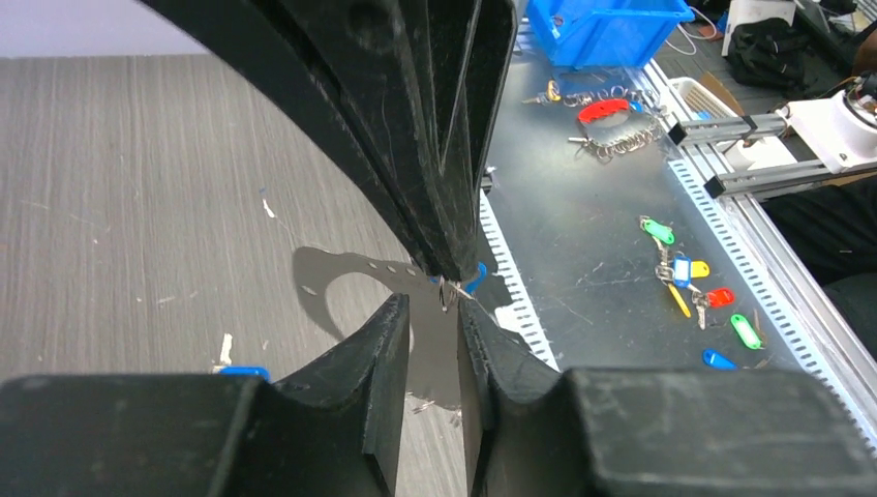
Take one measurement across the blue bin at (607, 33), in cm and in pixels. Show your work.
Real size: about 23.6 cm
Opposite edges: (535, 34), (670, 34)
Size in pixels = 670 - 535 = 135 px
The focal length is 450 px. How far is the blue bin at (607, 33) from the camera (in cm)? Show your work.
Distance = focal length * real size / size in pixels = 450 * 23.6 / 135 = 78.7 cm
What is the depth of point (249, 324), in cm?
46.7
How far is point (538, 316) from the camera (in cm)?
53.9
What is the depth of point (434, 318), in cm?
50.9
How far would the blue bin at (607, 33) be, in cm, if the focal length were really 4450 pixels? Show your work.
Distance = focal length * real size / size in pixels = 4450 * 23.6 / 135 = 777.9 cm
